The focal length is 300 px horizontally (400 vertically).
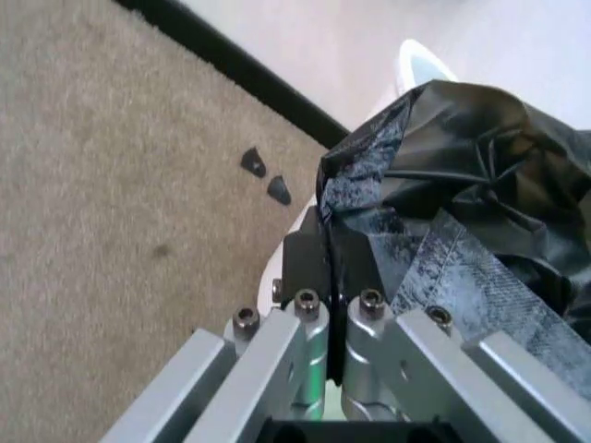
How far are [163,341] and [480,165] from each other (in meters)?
0.28

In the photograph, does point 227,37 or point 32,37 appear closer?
point 32,37

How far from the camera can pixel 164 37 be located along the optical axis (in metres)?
0.50

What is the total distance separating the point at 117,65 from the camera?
16.29 inches

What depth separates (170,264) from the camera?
0.33 m

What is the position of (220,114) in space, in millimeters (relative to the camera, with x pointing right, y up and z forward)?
(-122, 135, 499)

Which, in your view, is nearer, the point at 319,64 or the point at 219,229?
the point at 219,229

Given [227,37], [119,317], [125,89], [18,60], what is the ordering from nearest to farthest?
1. [119,317]
2. [18,60]
3. [125,89]
4. [227,37]

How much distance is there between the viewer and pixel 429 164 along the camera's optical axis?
12.7cm

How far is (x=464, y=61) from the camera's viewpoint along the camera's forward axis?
0.55 meters

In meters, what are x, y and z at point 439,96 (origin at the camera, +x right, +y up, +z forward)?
(0.066, 0.042, 0.133)

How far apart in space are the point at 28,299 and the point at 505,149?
333 mm

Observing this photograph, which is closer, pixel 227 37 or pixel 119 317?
pixel 119 317

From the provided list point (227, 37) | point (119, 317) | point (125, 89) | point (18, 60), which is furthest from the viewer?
point (227, 37)

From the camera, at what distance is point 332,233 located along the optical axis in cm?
12.0

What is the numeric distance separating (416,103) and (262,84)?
0.47 metres

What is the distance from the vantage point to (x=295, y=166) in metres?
0.56

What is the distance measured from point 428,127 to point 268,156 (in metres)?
0.41

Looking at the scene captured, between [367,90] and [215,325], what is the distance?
0.44m

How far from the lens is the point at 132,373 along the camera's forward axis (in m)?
0.26

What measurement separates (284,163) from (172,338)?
0.32m

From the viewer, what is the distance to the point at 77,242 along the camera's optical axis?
280 mm

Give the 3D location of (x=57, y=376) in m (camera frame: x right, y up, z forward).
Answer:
(-0.179, -0.088, 0.224)
